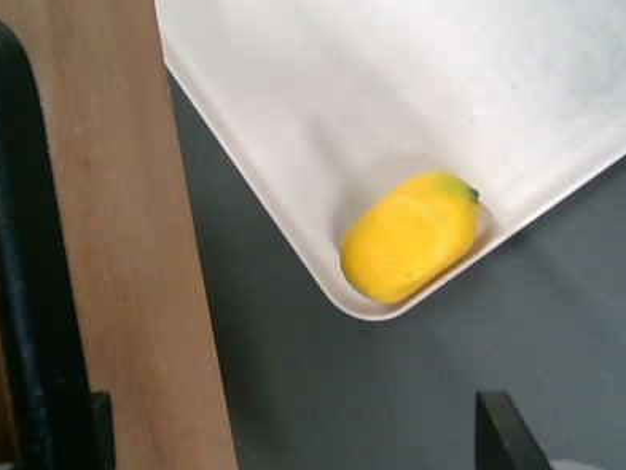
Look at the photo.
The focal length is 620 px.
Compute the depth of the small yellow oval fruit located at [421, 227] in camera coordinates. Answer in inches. 11.9 inches
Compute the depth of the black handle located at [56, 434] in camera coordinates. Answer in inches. 4.1 inches
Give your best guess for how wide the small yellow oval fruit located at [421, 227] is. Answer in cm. 4.6 centimetres
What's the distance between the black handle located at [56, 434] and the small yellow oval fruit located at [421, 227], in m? 0.220 metres
